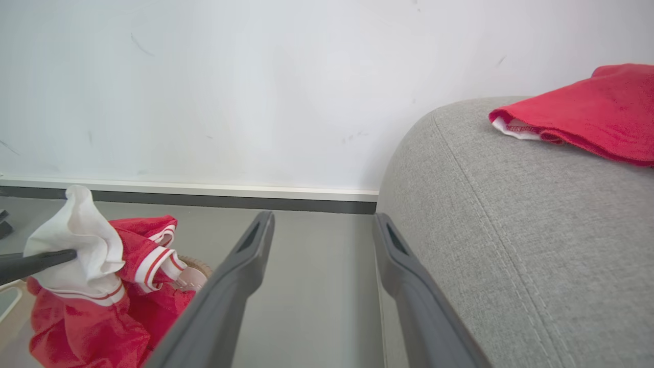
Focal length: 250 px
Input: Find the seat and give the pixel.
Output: (x=510, y=230)
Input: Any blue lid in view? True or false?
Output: False.
